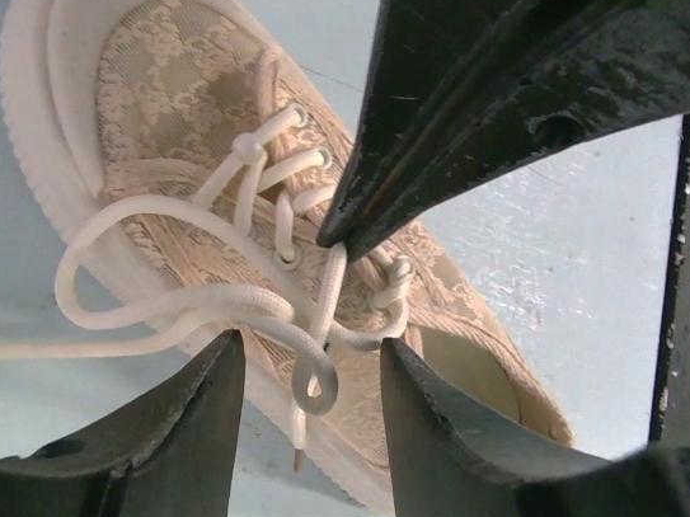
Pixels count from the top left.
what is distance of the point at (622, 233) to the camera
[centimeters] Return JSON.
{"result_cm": 32.8}
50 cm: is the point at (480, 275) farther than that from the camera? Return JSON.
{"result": false}
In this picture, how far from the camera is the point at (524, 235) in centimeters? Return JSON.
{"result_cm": 29.2}
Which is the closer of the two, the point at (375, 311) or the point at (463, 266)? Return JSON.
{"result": "point at (375, 311)"}
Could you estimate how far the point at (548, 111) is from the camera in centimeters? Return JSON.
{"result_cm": 9.3}
